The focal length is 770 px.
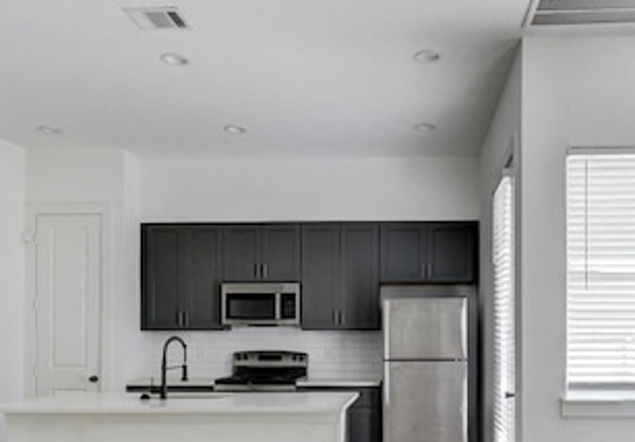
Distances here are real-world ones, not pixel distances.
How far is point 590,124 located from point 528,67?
453mm

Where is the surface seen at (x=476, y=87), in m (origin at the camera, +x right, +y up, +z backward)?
(1.03, 0.84, -5.06)

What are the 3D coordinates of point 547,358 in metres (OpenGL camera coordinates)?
(1.22, -0.73, -4.00)

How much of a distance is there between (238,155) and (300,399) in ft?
10.1

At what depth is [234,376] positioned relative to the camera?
674cm

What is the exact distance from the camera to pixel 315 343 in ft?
22.7

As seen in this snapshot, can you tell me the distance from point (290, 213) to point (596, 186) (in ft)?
10.8

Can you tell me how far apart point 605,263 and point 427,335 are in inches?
92.1

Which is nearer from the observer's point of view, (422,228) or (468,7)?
(468,7)

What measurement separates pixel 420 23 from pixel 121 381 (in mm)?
4045

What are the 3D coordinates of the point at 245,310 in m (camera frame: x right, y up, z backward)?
(-0.64, -0.81, -6.79)

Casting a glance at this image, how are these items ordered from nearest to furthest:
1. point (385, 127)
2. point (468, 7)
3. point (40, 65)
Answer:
point (468, 7) < point (40, 65) < point (385, 127)

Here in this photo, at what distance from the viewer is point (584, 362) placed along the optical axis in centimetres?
406

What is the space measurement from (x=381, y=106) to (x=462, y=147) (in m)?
1.41

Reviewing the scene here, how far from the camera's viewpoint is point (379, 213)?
6.92m

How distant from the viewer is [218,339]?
6964 mm

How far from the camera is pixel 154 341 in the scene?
6.97 metres

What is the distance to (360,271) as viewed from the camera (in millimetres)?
6781

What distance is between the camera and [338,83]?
498 cm

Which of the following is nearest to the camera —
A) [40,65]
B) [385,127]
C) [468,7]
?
[468,7]

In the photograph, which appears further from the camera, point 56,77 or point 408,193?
point 408,193

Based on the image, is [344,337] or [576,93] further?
[344,337]

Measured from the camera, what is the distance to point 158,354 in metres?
7.01
